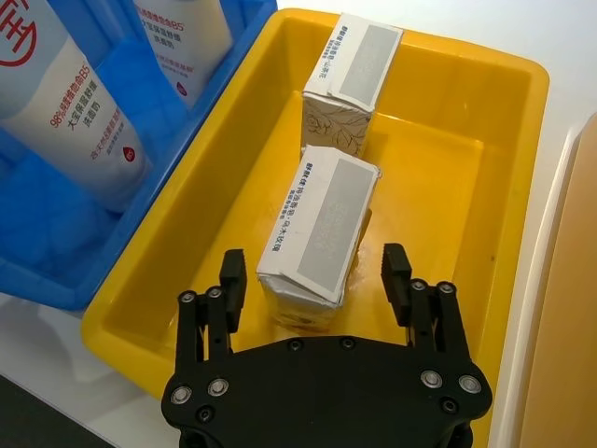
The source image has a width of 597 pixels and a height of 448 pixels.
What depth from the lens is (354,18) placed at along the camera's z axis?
0.19m

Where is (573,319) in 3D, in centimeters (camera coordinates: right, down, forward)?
(13.3, 4.7, 17.7)

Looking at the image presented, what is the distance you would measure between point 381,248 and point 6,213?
0.28 meters

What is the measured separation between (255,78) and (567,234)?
0.21 metres

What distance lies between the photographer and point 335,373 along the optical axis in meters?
0.11

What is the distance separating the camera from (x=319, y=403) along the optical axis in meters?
0.10

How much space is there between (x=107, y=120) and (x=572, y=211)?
284mm

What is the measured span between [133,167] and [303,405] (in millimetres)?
198

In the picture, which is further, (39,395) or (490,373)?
(39,395)

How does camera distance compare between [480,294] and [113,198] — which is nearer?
[480,294]

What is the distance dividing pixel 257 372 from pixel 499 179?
0.18 m

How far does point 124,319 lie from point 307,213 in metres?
0.11

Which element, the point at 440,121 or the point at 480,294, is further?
the point at 440,121

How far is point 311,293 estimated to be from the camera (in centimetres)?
13.2

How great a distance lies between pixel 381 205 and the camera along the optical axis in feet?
0.84

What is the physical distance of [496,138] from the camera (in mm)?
249

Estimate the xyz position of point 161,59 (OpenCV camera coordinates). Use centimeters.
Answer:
(-9.0, -10.7, 23.7)

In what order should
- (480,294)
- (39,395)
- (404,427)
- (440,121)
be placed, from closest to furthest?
(404,427) → (480,294) → (39,395) → (440,121)

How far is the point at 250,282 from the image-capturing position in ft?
0.79

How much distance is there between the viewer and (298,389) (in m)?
0.11

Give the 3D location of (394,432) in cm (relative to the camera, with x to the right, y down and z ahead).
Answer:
(2.4, 5.4, 9.3)

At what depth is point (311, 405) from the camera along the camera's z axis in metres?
0.10

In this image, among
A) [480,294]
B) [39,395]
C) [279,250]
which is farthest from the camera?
[39,395]
